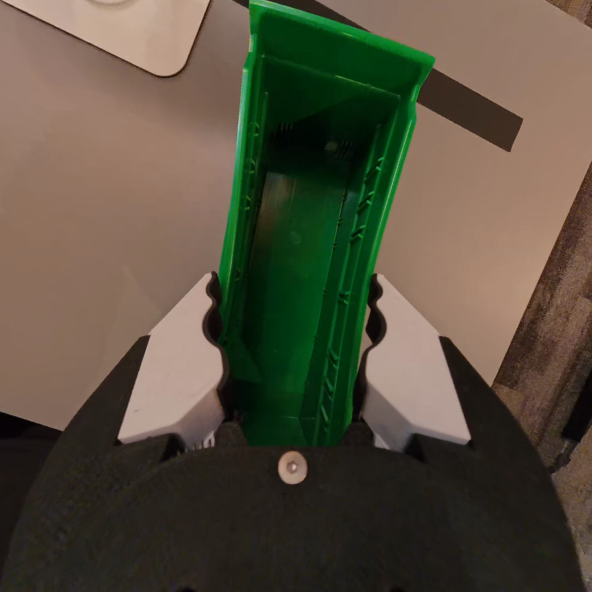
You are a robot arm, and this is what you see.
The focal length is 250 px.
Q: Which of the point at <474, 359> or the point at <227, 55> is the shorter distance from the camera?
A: the point at <227, 55>
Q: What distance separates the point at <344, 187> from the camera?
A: 23.1cm
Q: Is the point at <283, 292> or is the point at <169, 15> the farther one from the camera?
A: the point at <169, 15>
